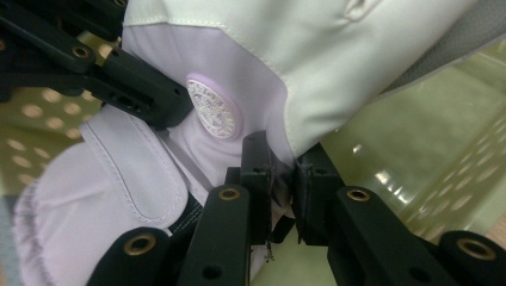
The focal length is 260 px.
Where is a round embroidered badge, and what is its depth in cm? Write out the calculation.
Position in the image: (215, 111)
Endpoints: (200, 82), (228, 138)
Size in the image = sqrt((228 - 200)**2 + (138 - 82)**2) = 63 px
Actual size ~ 2.1 cm
Distance = focal length * actual size / size in the image = 260 * 2.1 / 63 = 8.7 cm
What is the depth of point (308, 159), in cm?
8.2
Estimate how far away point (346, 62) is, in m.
0.07
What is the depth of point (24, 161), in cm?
15.2
